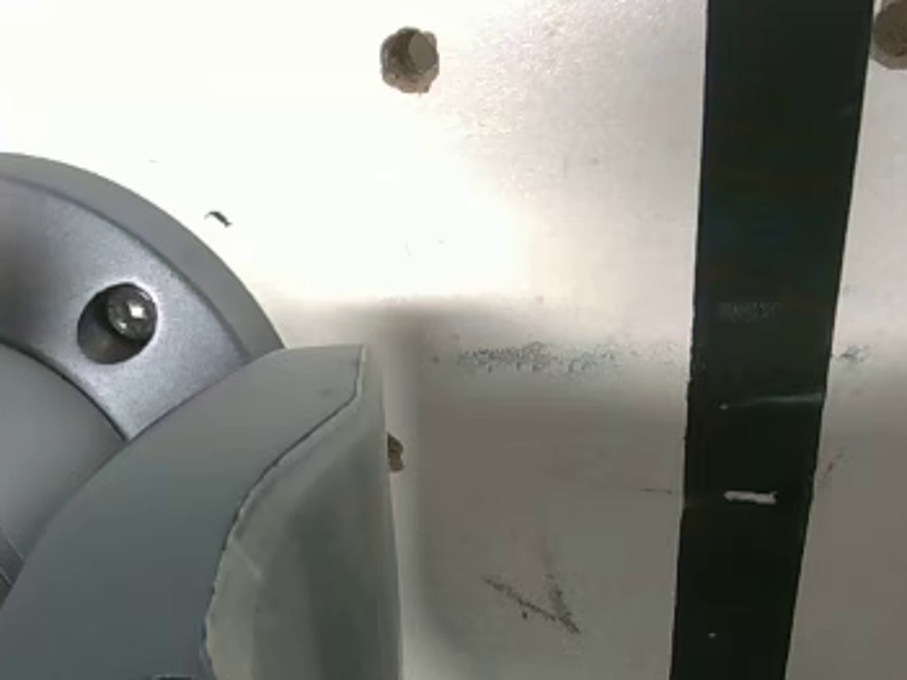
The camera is 146 mm above the tabletop.
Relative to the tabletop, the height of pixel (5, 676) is 100 mm.
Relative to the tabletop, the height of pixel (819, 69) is 0 mm.
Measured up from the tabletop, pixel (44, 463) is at 36 mm.
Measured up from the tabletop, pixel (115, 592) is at 90 mm.
